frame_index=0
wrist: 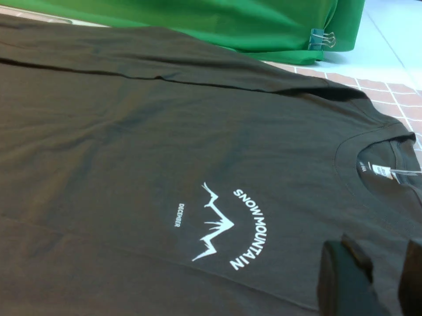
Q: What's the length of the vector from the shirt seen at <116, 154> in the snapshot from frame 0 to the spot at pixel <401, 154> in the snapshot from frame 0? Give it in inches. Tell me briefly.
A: Just about 12.7 inches.
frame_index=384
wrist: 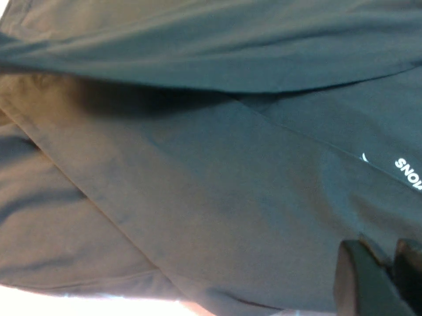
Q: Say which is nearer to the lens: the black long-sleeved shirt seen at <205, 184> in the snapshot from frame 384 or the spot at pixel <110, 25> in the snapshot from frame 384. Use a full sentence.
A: The closer one is the black long-sleeved shirt seen at <205, 184> in the snapshot from frame 384.
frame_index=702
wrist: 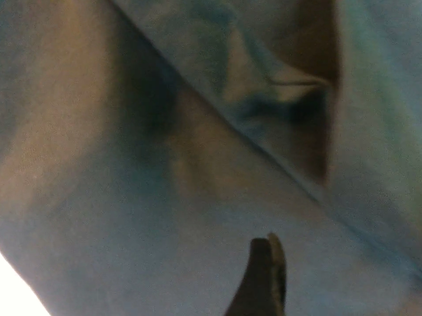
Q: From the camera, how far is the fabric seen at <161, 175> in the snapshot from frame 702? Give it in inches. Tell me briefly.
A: Depth: 6.3 inches.
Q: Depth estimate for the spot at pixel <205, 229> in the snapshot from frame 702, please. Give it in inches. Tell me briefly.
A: I'd estimate 6.3 inches.
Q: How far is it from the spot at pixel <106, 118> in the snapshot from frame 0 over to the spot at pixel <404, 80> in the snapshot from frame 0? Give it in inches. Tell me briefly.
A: About 19.4 inches.
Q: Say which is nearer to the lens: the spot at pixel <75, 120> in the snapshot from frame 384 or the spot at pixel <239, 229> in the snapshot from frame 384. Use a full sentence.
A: The spot at pixel <239, 229> in the snapshot from frame 384 is closer.
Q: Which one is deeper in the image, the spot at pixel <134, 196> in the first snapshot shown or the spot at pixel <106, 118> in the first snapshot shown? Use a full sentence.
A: The spot at pixel <106, 118> in the first snapshot shown is deeper.
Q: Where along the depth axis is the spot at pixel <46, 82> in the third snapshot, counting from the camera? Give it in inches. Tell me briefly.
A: 6.2 inches, roughly.
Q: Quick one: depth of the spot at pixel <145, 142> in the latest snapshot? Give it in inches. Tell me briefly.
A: 6.2 inches.
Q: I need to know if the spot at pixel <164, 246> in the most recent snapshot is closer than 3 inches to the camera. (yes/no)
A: no
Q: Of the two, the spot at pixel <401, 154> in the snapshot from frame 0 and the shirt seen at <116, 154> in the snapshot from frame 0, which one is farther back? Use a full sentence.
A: I'd go with the spot at pixel <401, 154> in the snapshot from frame 0.
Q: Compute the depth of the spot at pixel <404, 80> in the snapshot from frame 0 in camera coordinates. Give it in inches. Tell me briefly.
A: Roughly 25.8 inches from the viewpoint.
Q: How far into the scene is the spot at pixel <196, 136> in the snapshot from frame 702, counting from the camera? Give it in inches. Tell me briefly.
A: Close to 6.2 inches.
